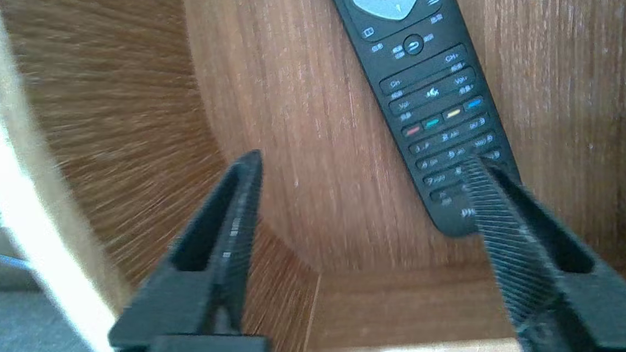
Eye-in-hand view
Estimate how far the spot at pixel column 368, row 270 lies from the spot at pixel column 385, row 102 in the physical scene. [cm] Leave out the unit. 10.3
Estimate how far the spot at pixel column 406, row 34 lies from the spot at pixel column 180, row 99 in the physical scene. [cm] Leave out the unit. 11.3
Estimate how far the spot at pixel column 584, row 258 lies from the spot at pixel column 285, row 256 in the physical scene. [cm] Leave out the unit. 15.8
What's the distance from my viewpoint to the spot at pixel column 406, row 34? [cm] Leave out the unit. 16.0
